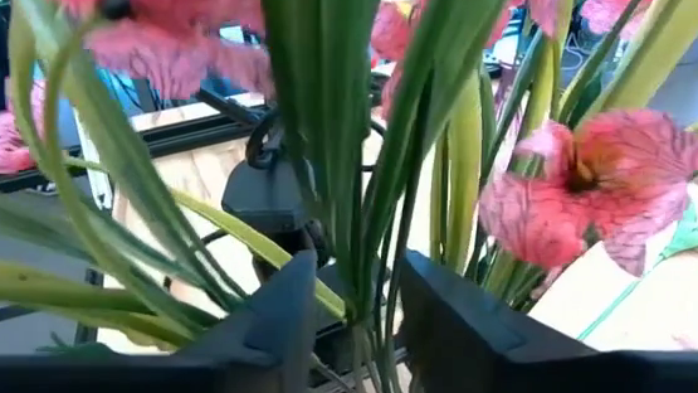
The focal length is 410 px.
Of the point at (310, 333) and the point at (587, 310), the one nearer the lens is the point at (310, 333).
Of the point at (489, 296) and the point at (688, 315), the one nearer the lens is the point at (489, 296).
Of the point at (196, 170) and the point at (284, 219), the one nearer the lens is the point at (284, 219).
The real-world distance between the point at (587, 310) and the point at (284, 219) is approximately 0.305 m.
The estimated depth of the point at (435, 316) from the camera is 0.083 m.
